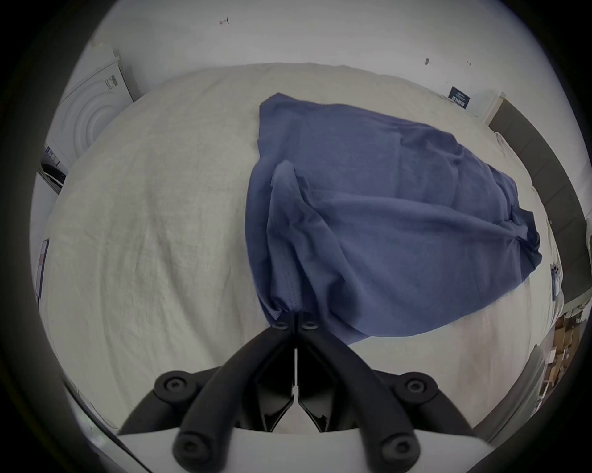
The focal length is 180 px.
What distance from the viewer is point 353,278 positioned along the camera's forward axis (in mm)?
131

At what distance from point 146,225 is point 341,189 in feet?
0.710

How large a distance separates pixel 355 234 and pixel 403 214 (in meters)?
0.055

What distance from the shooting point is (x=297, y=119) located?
0.216 meters

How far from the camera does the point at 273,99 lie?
22.8 centimetres

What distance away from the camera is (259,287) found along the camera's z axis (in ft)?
0.425

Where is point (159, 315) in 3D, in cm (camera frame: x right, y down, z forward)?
(-12.4, 7.1, 11.6)

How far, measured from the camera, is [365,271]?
0.137 metres

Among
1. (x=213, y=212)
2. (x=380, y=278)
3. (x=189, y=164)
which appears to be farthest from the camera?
(x=189, y=164)

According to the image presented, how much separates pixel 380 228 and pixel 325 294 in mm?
80

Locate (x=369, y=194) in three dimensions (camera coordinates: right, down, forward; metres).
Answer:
(0.076, -0.044, 0.169)

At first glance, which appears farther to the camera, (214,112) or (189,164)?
(214,112)

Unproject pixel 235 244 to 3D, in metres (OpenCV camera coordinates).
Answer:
(-0.053, 0.006, 0.146)

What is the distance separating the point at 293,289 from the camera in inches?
5.01

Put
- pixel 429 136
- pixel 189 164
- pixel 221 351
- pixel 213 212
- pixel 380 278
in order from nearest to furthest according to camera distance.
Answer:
pixel 221 351, pixel 380 278, pixel 213 212, pixel 189 164, pixel 429 136

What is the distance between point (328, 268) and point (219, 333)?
0.102 meters

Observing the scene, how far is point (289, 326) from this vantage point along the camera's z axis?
0.089 meters

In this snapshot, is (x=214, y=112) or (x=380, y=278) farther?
(x=214, y=112)

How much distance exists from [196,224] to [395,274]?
0.629ft

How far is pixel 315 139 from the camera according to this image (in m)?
0.202

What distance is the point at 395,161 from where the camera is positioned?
0.192 metres

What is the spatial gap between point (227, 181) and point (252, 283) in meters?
0.112

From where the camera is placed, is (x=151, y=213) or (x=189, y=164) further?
(x=189, y=164)
